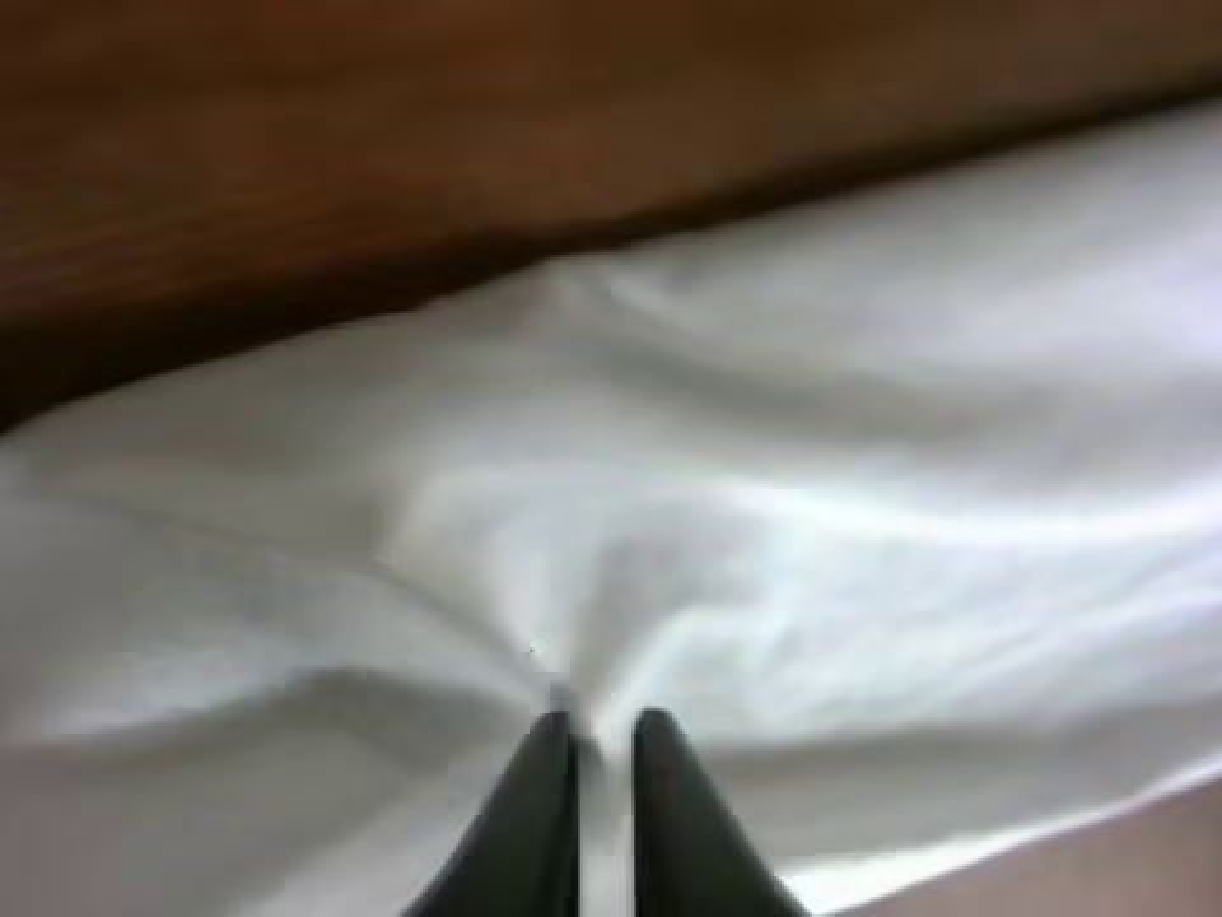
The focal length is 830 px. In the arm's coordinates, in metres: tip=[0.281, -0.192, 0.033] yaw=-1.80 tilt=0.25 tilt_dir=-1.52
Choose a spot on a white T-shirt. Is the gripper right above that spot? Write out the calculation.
White T-shirt: pixel (866, 485)
Where the gripper would land: (546, 569)
Gap right in the image ≈ 0.055 m
Gap up in the image ≈ 0.010 m
Image right, in the arm's axes = (cos(yaw), sin(yaw)) = (cos(-1.80), sin(-1.80)) = (-0.227, -0.974)
Image up, in the arm's axes = (-sin(yaw), cos(yaw)) = (0.974, -0.227)
Move = gap right · image right + gap up · image up = 0.055 · (-0.227, -0.974) + 0.010 · (0.974, -0.227) = (-0.003, -0.056) m
Goal = tip + move = (0.281, -0.192) + (-0.003, -0.056) = (0.278, -0.248) m
Distance to move = √((-0.003)² + (-0.056)²) = 0.056 m
Lined up (within 0.02 m)? 0.056 ≥ 0.02, so no
